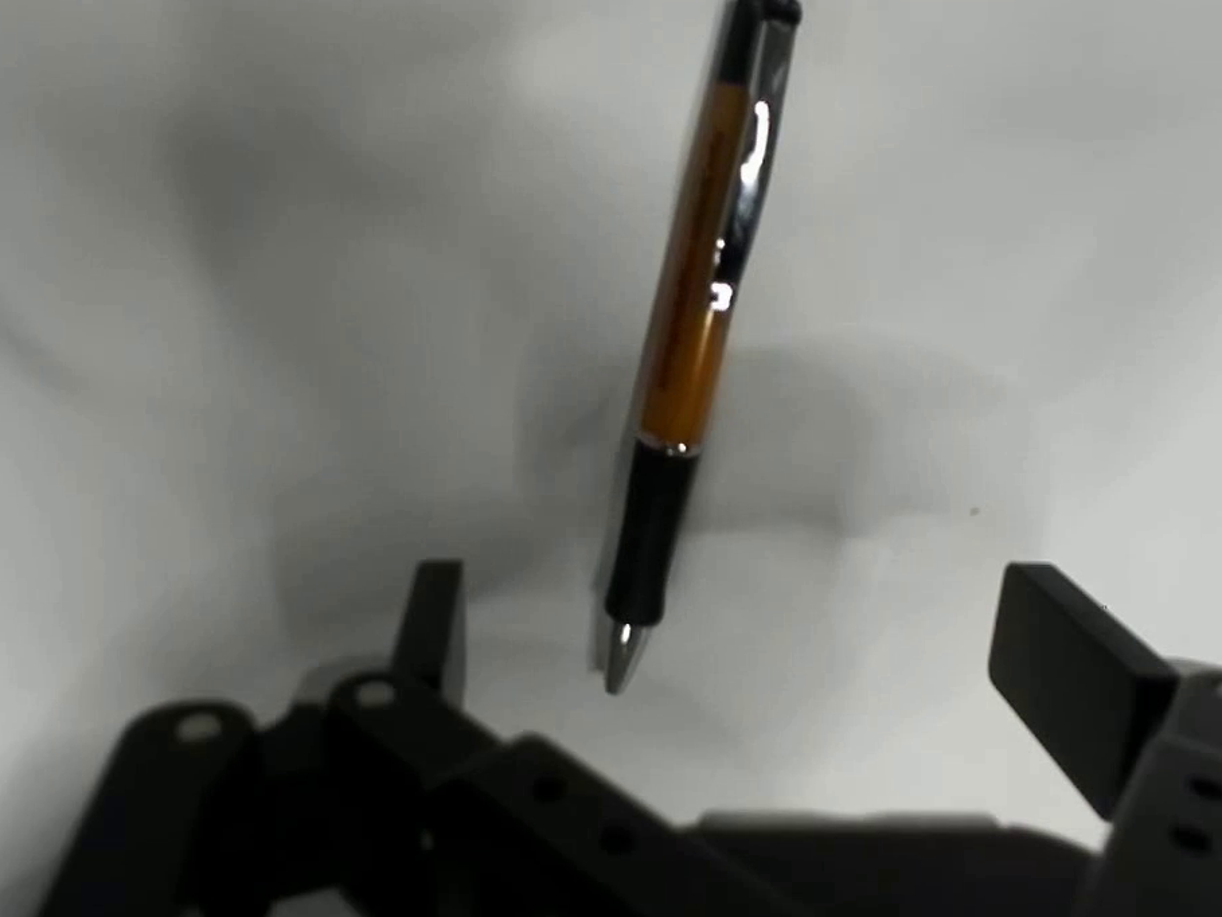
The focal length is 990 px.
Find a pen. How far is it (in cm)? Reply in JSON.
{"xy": [722, 196], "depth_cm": 16.8}
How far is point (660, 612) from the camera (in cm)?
19.6
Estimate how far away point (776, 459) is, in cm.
19.5
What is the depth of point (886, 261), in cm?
18.2
